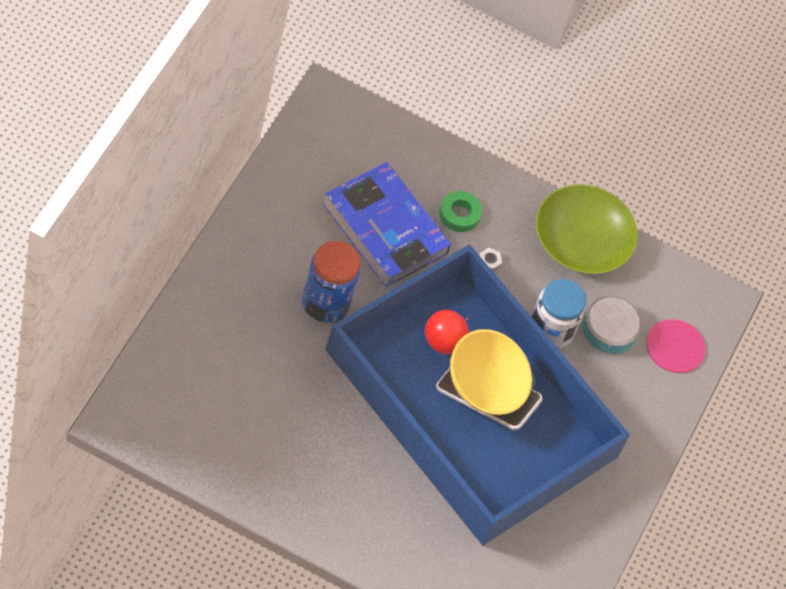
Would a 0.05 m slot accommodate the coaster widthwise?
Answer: no
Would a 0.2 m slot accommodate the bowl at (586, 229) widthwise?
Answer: yes
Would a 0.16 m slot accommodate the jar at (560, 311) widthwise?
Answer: yes
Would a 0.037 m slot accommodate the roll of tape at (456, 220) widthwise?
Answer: no
